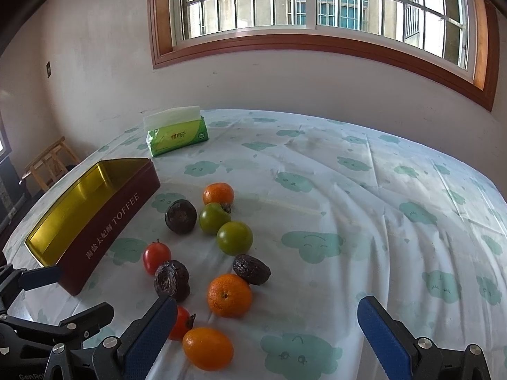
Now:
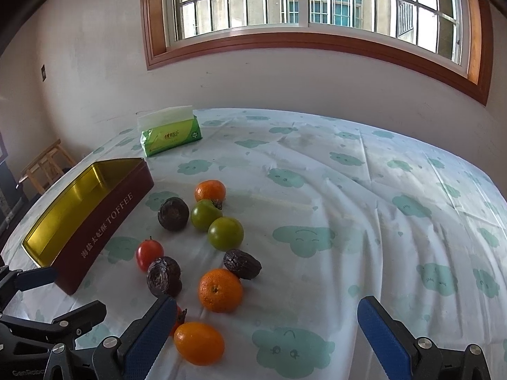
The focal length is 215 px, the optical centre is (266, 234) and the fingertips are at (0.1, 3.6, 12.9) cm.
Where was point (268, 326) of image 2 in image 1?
[276, 331]
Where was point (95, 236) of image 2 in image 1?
[101, 237]
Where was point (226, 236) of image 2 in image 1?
[235, 241]
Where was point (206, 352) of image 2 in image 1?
[215, 358]
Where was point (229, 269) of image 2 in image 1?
[239, 275]
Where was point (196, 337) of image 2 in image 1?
[206, 343]
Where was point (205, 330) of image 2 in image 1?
[215, 335]
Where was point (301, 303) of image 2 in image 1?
[309, 309]
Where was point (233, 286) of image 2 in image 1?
[242, 292]
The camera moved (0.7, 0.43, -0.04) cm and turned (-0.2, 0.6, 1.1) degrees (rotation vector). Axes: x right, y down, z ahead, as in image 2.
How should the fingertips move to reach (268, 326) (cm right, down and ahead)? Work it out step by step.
In image 1: (276, 331)
Lens distortion: small
Without the rotation = (276, 331) rotated by (0.2, -0.6, -1.1) degrees = (276, 330)
Parallax in x = 276 - 268 = 8 px, too small to triangulate
Depth by eye ≈ 17.0 cm
Right of the camera ≈ 0.1 cm
Down from the camera ≈ 7.8 cm
From the fingertips = (right, down, depth) - fingertips = (0.1, 7.8, 17.0) - (0.1, 3.6, 12.9) = (0.0, 4.2, 4.1) cm
Between the fingers? no
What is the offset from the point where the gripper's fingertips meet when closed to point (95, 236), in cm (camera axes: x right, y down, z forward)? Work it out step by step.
In image 1: (101, 237)
Lens distortion: too large to triangulate
Depth by eye ≈ 21.5 cm
Right of the camera ≈ -22.4 cm
Down from the camera ≈ 0.4 cm
From the fingertips = (right, down, depth) - fingertips = (-22.4, 0.4, 21.5) - (0.1, 3.6, 12.9) = (-22.5, -3.2, 8.6) cm
Between the fingers? no
